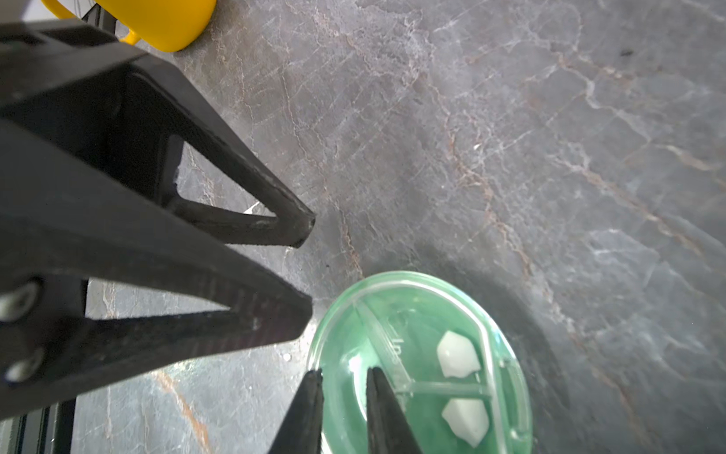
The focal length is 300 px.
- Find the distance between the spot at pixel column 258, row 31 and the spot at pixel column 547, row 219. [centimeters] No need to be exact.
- About 22 centimeters apart.
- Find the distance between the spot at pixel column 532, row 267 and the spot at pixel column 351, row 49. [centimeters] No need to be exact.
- About 15 centimeters apart.
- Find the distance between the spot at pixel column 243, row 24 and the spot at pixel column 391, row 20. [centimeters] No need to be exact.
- About 13 centimeters apart.
